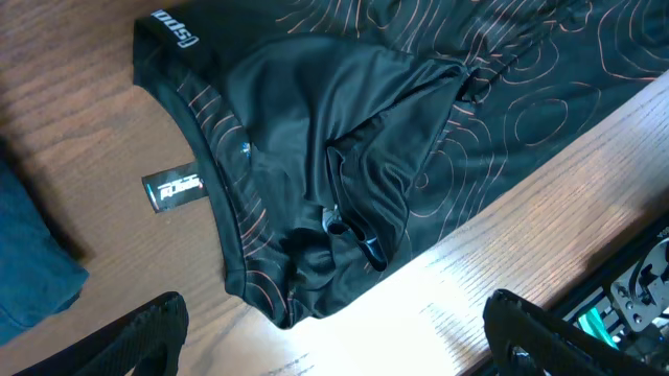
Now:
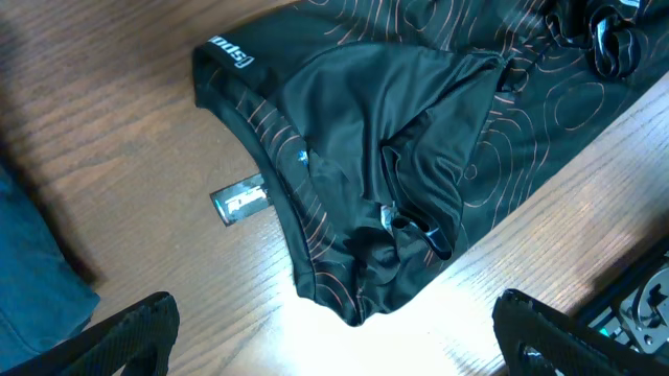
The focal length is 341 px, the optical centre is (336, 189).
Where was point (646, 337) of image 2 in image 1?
[635, 316]
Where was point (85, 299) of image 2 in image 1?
[72, 274]
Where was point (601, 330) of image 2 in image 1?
[592, 309]
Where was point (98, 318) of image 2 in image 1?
[88, 294]
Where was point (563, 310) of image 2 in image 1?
[555, 292]
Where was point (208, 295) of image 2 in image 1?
[200, 271]
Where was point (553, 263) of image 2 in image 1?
[548, 243]
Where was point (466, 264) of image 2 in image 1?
[461, 243]
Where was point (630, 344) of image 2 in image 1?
[619, 322]
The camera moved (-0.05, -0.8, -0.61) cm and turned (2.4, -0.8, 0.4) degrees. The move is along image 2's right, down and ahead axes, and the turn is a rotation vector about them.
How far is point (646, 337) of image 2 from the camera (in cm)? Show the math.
In image 1: (635, 316)
Lens distortion: small
With the camera's turn undone = (635, 316) rotated by (-2.4, 0.8, -0.4) degrees = (650, 332)
Shift in y = 332 - 337 = -5 px, too small to triangulate
Estimated depth: about 34.4 cm
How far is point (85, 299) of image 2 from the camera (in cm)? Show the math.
In image 1: (72, 274)
Lens distortion: small
With the camera's turn undone = (72, 274) rotated by (-2.4, 0.8, -0.4) degrees = (77, 290)
Shift in y = 290 - 299 = -9 px, too small to triangulate
Estimated depth: about 24.5 cm
